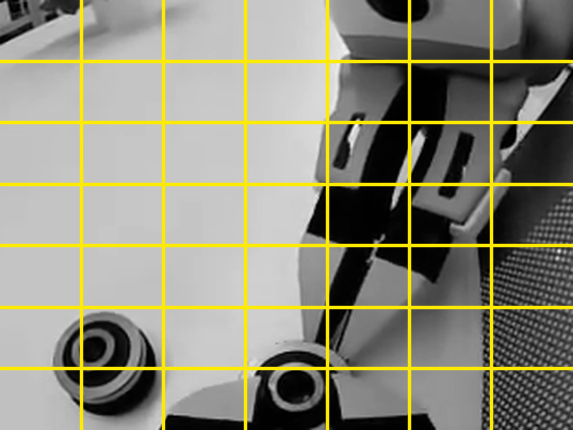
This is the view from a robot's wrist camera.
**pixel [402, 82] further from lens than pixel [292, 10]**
no

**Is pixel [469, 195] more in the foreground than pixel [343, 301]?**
yes

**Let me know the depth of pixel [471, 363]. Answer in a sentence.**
Relative to the camera, pixel [471, 363] sits at a depth of 14.2 cm.

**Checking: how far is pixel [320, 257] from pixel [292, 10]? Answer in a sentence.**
In the real scene, pixel [320, 257] and pixel [292, 10] are separated by 65.1 cm, point to point.

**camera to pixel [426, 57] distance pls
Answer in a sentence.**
Pixel [426, 57] is at a depth of 13.5 cm.

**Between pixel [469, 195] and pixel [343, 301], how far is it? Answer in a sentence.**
In the real scene, pixel [343, 301] and pixel [469, 195] are separated by 6.3 cm, point to point.

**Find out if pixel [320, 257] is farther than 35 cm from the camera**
no

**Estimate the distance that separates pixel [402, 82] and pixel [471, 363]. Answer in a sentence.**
Pixel [471, 363] lies at a distance from pixel [402, 82] of about 12.4 cm.

